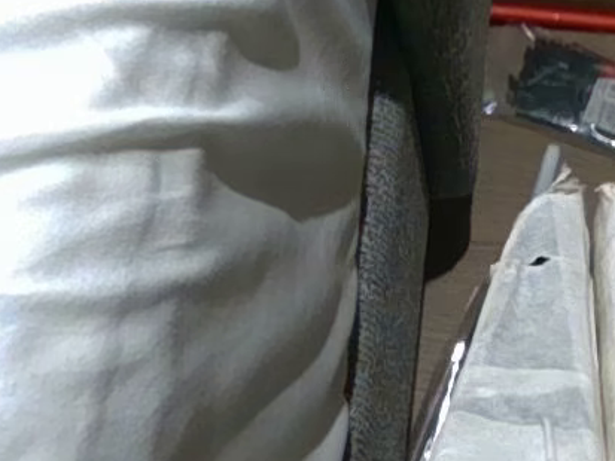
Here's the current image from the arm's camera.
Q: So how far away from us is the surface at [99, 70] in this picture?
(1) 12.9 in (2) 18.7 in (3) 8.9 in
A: (3) 8.9 in
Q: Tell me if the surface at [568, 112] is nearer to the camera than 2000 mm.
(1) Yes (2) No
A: (1) Yes
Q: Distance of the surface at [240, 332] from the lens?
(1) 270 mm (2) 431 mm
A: (1) 270 mm
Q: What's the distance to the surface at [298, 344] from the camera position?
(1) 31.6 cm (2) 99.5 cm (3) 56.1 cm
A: (1) 31.6 cm
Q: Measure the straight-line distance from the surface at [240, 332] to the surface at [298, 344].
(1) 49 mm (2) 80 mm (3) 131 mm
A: (1) 49 mm
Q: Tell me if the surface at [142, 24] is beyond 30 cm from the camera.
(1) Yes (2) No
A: (2) No
